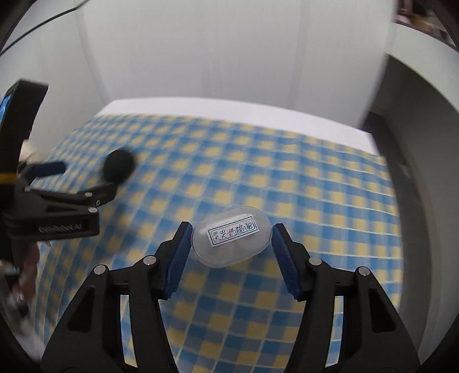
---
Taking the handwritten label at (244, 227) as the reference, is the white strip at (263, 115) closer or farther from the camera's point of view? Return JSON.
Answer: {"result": "farther"}
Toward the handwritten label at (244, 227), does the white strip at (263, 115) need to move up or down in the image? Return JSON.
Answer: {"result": "down"}
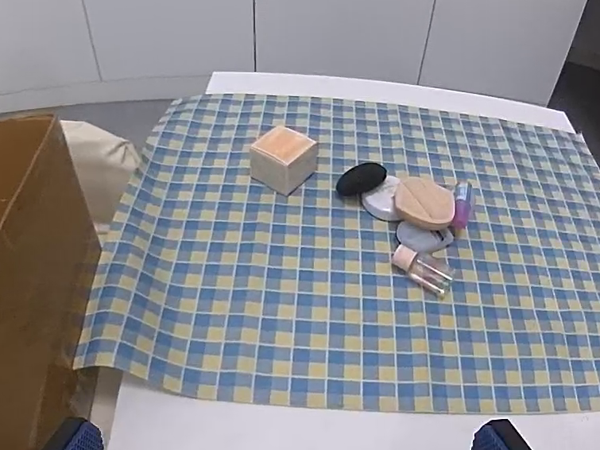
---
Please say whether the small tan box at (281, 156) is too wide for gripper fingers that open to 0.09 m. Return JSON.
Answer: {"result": false}
